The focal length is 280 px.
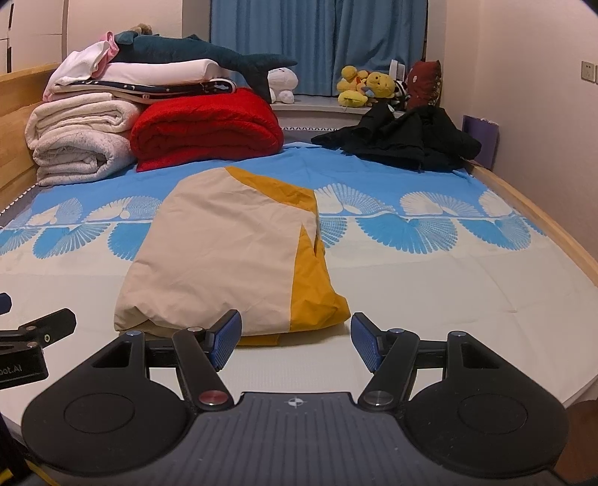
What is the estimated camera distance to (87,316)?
381mm

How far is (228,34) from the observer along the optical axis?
159.9 cm

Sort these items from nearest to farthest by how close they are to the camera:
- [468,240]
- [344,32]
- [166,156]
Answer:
[468,240], [166,156], [344,32]

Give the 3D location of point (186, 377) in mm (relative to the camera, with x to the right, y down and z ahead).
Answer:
(-29, 33, 64)

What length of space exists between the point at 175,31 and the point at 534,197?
2038 millimetres

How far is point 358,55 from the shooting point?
181.2 centimetres

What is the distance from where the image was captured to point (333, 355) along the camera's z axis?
13.38 inches

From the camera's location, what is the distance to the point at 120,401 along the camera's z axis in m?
0.05

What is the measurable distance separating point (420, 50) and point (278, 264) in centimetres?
232.7

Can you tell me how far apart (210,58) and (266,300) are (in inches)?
42.78

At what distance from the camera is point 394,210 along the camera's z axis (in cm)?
70.5

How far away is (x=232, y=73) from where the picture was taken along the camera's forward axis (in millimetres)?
1039

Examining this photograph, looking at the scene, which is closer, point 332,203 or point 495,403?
point 495,403

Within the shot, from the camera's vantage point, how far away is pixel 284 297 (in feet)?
1.21

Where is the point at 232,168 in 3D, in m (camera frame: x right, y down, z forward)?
(-0.141, -0.179, 0.581)

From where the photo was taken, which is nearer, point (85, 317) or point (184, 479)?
point (184, 479)

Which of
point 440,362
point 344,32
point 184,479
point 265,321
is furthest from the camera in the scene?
point 344,32

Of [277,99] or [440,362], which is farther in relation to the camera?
[277,99]

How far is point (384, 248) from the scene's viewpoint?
564 mm

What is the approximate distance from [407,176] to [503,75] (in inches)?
40.95

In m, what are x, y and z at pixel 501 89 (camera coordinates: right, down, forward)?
(1.146, -0.909, 1.061)

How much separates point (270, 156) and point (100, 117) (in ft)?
2.46

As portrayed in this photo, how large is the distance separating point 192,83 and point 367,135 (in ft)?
2.50
